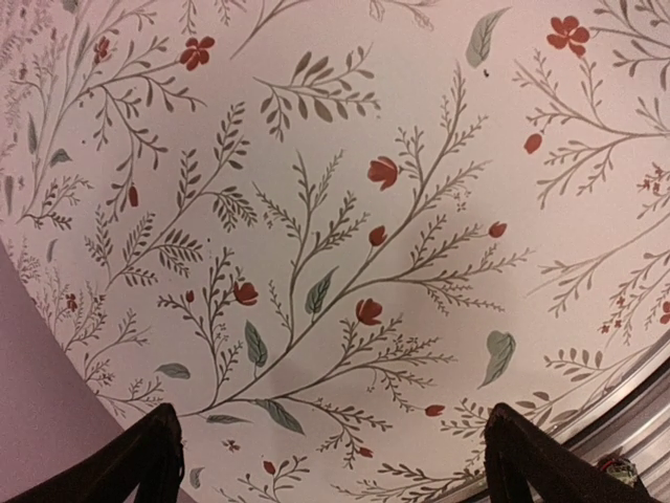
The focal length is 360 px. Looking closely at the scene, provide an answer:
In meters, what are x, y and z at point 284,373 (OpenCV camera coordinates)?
(-0.023, 0.061, 0.162)

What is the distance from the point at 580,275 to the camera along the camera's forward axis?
121mm

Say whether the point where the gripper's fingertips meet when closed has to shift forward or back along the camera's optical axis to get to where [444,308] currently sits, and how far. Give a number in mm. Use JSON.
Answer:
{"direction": "forward", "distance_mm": 45}

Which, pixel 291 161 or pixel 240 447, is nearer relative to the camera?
pixel 291 161

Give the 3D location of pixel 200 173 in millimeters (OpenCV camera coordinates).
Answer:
(-60, -33, 154)

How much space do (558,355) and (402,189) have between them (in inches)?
3.90

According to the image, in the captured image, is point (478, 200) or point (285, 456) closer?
point (478, 200)

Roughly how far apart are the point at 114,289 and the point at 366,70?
178mm

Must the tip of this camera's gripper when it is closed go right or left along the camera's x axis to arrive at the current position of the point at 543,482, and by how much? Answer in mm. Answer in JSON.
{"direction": "right", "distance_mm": 48}

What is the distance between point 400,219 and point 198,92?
107mm

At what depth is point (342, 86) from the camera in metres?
0.13

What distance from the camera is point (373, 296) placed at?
144 mm

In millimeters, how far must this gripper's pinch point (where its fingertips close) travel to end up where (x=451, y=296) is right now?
72

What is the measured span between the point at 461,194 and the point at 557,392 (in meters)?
0.10

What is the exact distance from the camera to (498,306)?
132 millimetres

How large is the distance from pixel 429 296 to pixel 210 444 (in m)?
0.16

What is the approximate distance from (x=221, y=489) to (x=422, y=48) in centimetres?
27.5

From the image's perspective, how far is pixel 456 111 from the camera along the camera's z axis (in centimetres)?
12.3

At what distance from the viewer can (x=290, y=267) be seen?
151 millimetres

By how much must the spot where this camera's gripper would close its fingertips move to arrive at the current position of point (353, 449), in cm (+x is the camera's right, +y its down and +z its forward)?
(1.1, 5.0, 6.9)

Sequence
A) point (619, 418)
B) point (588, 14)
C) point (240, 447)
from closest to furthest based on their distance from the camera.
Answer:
point (588, 14), point (619, 418), point (240, 447)

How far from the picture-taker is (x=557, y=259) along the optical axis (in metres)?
0.12

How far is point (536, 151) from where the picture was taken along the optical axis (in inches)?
4.63

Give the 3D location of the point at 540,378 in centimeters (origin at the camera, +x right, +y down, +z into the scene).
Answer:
(9.2, 5.8, 13.2)

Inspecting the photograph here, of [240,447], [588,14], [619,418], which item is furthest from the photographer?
[240,447]

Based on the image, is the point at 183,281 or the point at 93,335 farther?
the point at 93,335

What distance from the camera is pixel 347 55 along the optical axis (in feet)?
0.42
